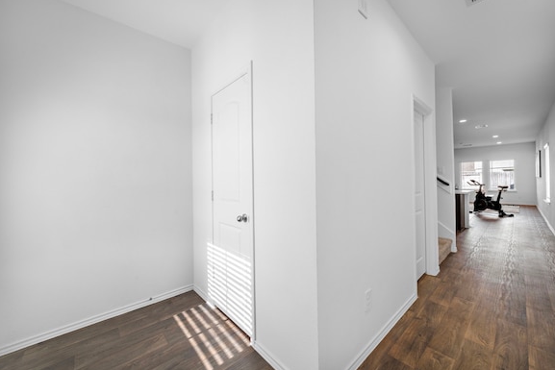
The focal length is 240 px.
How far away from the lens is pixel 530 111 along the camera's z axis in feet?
17.9

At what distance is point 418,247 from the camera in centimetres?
290

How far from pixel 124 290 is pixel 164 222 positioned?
71 cm

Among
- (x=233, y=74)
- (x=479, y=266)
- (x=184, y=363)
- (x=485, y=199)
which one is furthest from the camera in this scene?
(x=485, y=199)

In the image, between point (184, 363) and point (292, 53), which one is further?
point (184, 363)

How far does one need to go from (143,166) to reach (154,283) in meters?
1.21

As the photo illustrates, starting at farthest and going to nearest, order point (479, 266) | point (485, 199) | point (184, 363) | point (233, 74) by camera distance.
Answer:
point (485, 199), point (479, 266), point (233, 74), point (184, 363)

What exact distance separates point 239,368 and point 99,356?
105 cm

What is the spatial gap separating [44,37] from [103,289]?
221 cm

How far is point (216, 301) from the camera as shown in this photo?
2.33m

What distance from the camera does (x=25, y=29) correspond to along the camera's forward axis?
73.8 inches

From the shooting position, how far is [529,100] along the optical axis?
15.3 ft

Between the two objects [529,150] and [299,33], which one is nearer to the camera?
[299,33]

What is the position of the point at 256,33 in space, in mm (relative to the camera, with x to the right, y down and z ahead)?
(-153, -1112, 1725)

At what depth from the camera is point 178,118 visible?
105 inches

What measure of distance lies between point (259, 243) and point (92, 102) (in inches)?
77.2

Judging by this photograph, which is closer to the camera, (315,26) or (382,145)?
(315,26)

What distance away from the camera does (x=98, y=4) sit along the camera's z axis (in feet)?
6.75

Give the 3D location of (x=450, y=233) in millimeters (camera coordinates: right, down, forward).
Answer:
(2854, 787, 3937)

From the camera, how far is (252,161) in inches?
70.3

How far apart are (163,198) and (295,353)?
6.33ft

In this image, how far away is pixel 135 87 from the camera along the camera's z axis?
237cm

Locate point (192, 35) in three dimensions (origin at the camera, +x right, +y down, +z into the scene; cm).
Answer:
(-89, -158, 249)
